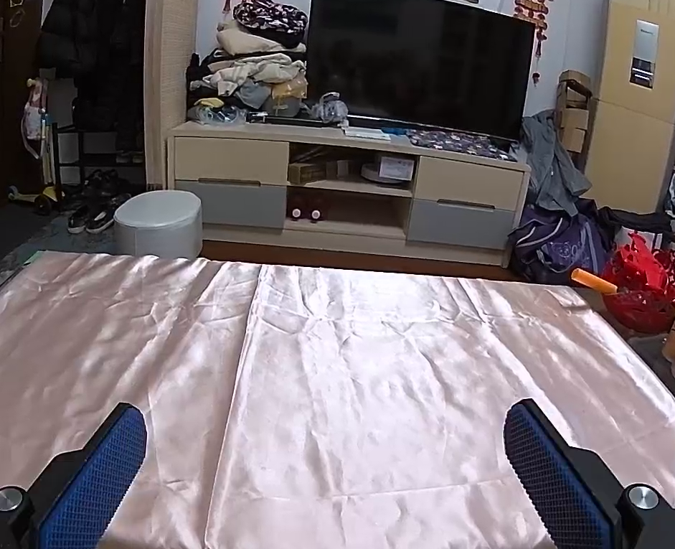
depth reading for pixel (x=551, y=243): 173 cm
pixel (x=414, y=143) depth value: 174 cm
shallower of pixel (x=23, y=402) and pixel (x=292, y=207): pixel (x=23, y=402)
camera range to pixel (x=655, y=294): 62 cm
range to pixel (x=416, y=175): 172 cm
